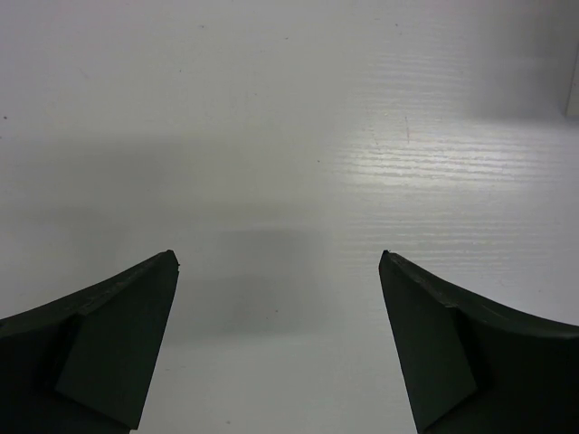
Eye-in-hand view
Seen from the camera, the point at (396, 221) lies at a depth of 23 cm.
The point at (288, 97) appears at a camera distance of 21 cm.
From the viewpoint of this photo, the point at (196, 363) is 23 cm away.
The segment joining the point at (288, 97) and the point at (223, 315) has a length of 14 cm.
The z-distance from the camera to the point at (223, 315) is 23 cm.
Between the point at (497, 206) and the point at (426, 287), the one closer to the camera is the point at (426, 287).
